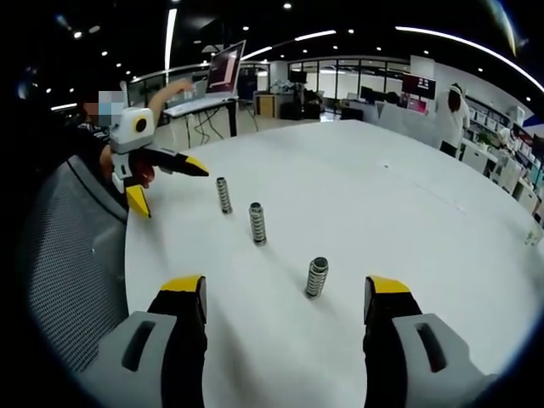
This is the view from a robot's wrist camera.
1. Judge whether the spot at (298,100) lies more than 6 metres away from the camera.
no
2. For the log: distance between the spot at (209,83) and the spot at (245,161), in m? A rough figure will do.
The segment joining the spot at (209,83) and the spot at (245,161) has a length of 0.64 metres.
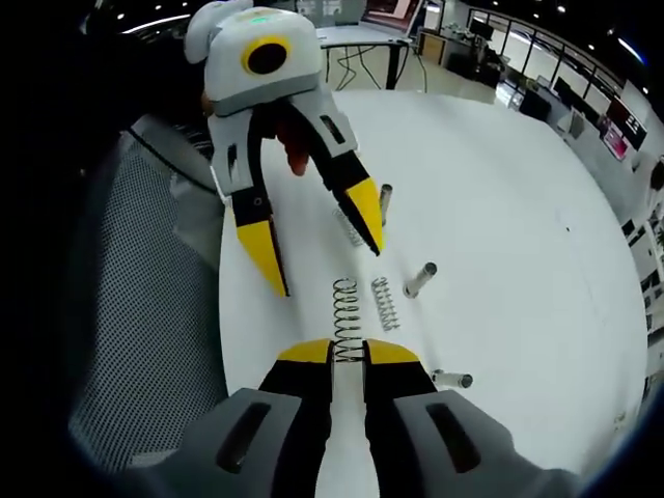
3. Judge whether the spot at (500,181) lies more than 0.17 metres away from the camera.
yes
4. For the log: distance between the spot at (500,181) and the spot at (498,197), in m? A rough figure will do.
The segment joining the spot at (500,181) and the spot at (498,197) has a length of 0.05 metres.
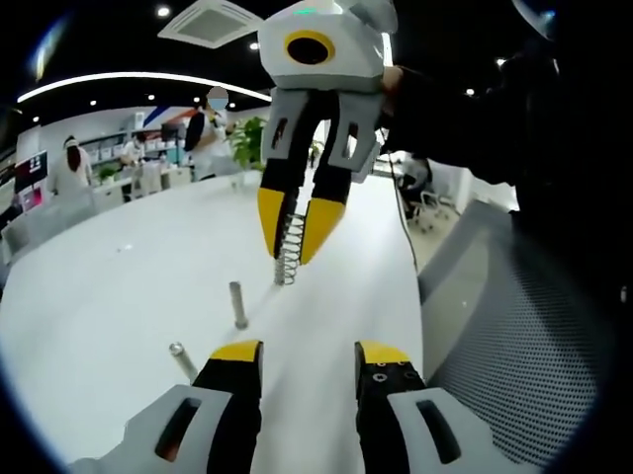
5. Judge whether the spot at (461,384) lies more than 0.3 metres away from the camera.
no
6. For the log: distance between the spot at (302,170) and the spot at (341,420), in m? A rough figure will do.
The segment joining the spot at (302,170) and the spot at (341,420) has a length of 0.20 metres.
